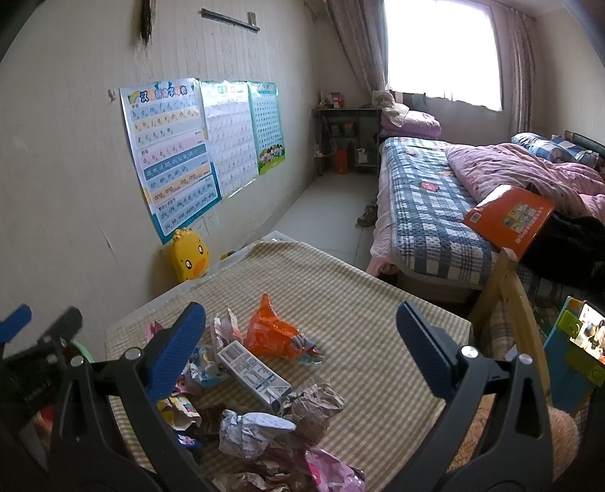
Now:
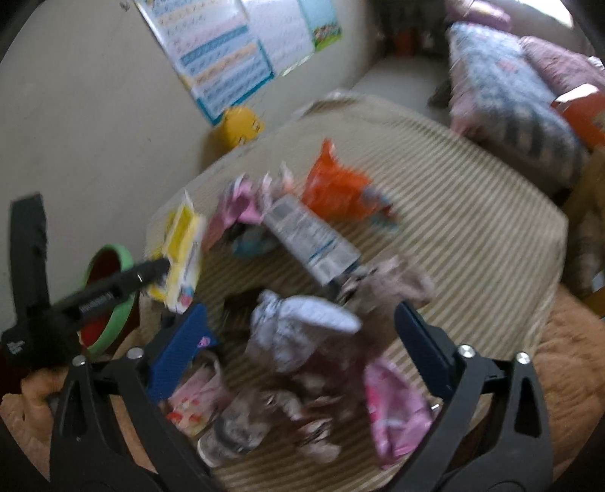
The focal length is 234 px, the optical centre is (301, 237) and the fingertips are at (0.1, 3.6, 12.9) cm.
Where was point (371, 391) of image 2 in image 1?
[313, 466]
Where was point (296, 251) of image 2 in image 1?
[246, 382]
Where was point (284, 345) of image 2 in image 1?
[249, 441]
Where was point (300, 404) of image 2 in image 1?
[263, 480]
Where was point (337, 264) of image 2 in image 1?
[276, 391]
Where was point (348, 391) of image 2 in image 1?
[296, 470]
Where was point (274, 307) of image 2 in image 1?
[235, 418]
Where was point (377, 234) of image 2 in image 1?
[305, 366]
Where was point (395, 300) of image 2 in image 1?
[318, 411]
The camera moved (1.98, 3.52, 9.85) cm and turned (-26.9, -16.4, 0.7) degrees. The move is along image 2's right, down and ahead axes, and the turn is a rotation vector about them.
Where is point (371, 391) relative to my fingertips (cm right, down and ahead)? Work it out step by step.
In image 1: (313, 466)
Lens distortion: too large to triangulate
Estimated depth ≈ 14.0 cm
Right of the camera ≈ 5.3 cm
Down from the camera ≈ 11.5 cm
Offset = (right, down, depth) - fingertips = (5.3, 11.5, 14.0) - (0.1, 3.6, 12.9) = (5.2, 7.9, 1.1) cm
Between the fingers? no
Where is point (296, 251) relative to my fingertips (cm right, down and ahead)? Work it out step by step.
In image 1: (246, 382)
Lens distortion: too large to triangulate
Estimated depth ≈ 20.5 cm
Right of the camera = (x - centre x) · depth / focal length = (296 - 301) · 20.5 / 234 = -0.4 cm
Down from the camera = (y - centre y) · depth / focal length = (251 - 237) · 20.5 / 234 = 1.2 cm
Offset = (right, down, depth) - fingertips = (-0.4, 1.2, 20.5) - (0.1, 3.6, 12.9) = (-0.5, -2.4, 7.6) cm
Between the fingers? no
